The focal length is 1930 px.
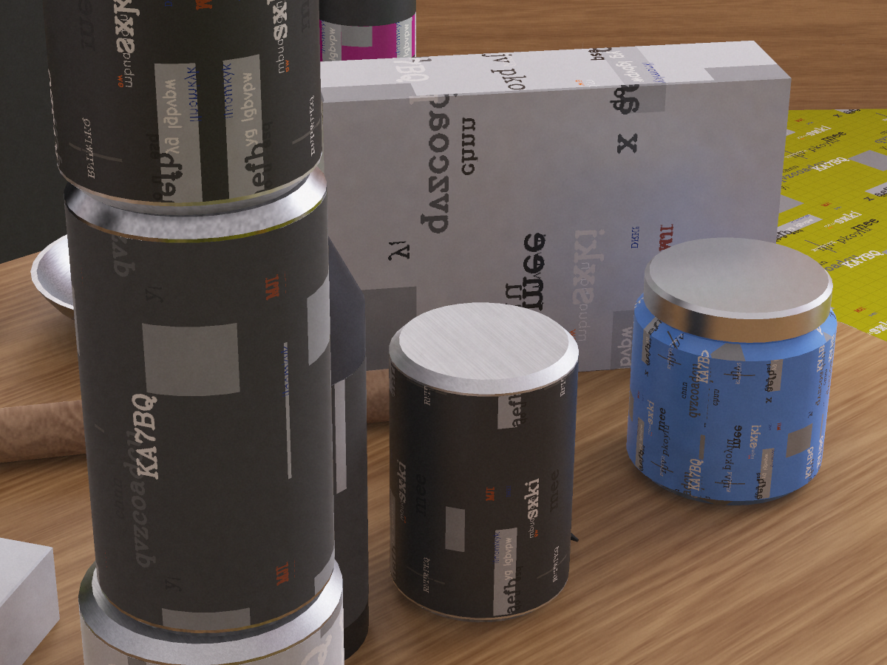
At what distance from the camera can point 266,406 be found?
48.6 centimetres

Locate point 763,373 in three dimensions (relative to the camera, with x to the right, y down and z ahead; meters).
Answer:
(0.135, 0.017, 0.815)

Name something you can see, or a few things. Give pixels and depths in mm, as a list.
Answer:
- box (545, 177): 909 mm

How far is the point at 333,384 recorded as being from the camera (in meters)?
0.690

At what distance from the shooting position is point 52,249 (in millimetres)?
1019

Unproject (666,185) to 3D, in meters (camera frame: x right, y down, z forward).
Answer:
(0.107, -0.070, 0.922)

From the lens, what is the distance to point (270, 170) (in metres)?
0.461

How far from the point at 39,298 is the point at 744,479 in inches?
15.98

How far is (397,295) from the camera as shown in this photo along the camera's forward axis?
3.031 feet

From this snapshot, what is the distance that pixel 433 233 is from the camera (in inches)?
35.92

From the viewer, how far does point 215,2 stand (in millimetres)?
436

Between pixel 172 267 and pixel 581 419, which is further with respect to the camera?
pixel 581 419

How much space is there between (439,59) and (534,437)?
10.25 inches

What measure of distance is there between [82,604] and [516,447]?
0.237 m

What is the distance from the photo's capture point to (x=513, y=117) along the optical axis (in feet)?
2.929

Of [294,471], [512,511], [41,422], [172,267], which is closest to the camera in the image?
[172,267]

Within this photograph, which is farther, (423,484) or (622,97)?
(622,97)

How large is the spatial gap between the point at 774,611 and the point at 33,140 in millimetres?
880
